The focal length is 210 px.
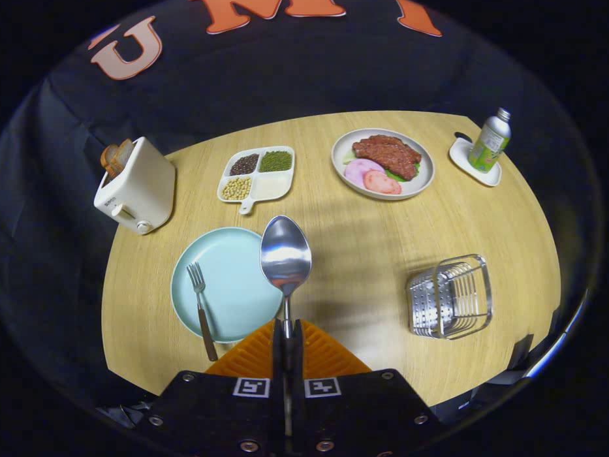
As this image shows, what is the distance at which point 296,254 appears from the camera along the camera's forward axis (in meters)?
0.158

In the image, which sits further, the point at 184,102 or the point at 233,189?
the point at 184,102

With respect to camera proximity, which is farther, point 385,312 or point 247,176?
point 247,176

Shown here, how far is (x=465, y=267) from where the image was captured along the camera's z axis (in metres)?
0.276

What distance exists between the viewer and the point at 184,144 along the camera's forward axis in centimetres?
71.3

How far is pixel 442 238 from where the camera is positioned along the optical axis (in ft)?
1.040

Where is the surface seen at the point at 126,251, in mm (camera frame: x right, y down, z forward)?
(-458, 65, 411)

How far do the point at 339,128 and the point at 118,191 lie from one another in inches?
21.52

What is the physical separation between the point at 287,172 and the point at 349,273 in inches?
10.17

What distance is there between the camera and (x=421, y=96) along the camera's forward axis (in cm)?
48.1

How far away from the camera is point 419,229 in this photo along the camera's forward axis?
0.333m

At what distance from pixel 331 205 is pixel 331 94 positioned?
17.41 inches

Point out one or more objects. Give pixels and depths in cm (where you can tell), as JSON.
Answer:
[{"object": "wire cutlery holder", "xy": [450, 297]}, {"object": "blue plate", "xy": [231, 285], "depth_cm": 32.9}, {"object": "spoon", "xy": [286, 256], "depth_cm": 15.7}, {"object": "fork", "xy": [200, 308], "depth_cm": 29.1}, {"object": "table", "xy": [361, 246], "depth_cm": 33.5}]

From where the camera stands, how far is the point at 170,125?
1.965ft

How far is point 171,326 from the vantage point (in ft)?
0.985

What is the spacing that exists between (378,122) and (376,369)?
64.3 centimetres

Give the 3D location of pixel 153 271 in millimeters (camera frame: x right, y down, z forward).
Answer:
(-323, 104, 369)

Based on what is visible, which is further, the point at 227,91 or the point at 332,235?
the point at 227,91
